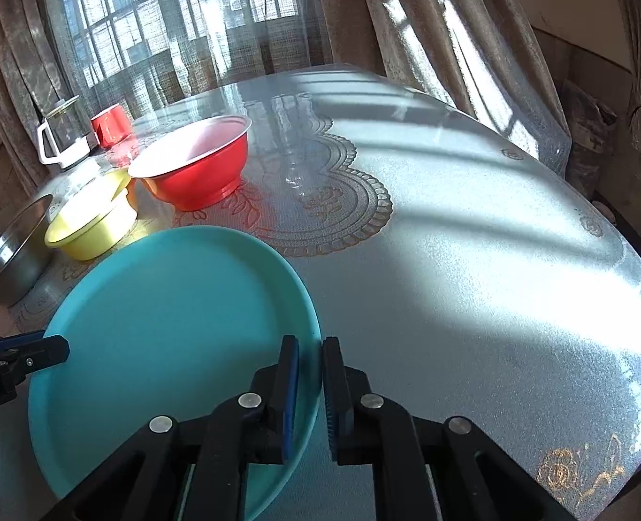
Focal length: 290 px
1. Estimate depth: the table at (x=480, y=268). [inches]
6.0 in
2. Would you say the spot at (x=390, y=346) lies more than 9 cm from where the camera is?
yep
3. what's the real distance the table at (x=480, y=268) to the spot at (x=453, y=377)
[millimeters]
71 mm
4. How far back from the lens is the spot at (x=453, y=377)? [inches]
4.5 in
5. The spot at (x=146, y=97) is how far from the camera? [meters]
0.803 m
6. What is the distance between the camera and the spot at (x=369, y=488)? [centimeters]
8.6 cm
